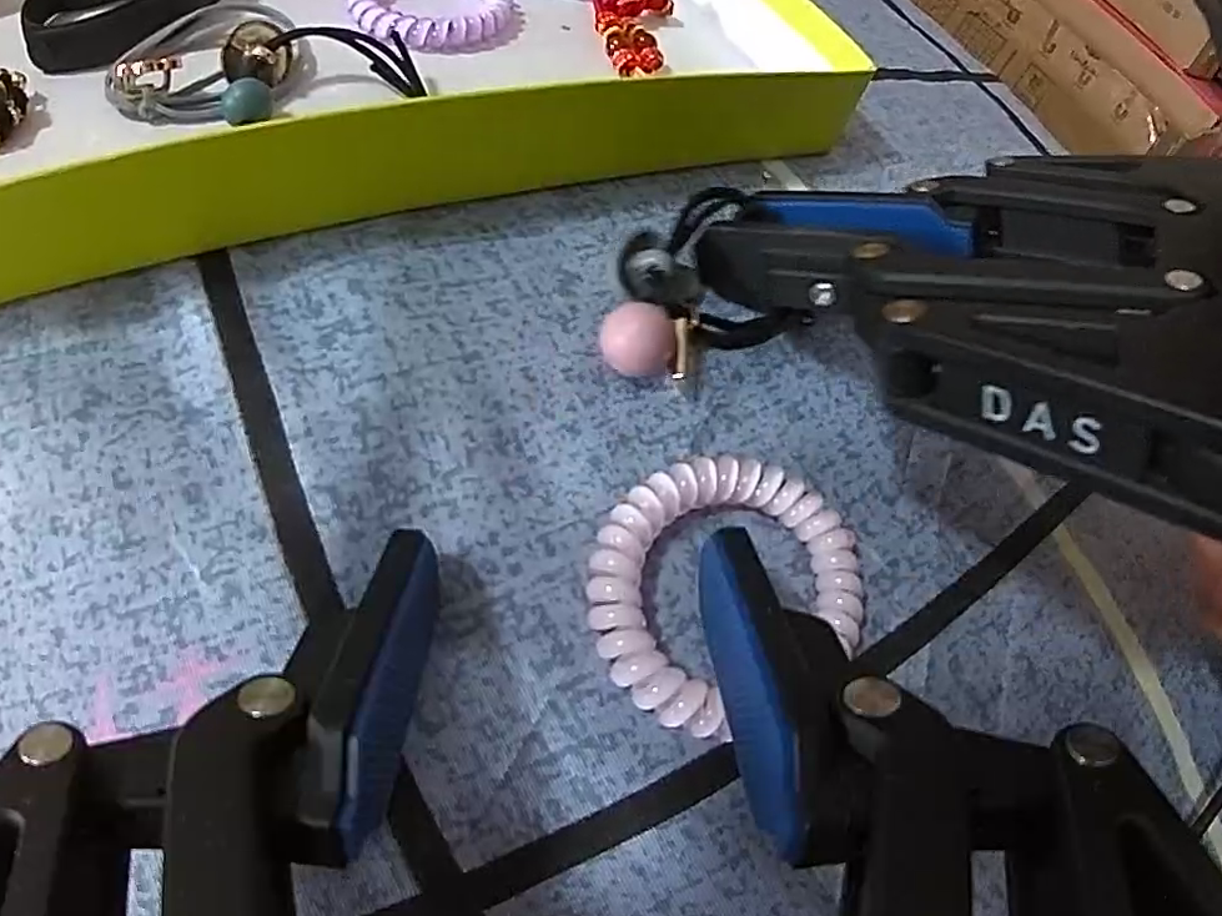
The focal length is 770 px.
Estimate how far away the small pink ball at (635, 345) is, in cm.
15.2
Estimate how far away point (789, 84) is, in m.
0.188
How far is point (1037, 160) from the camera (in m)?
0.159
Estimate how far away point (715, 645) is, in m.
0.106
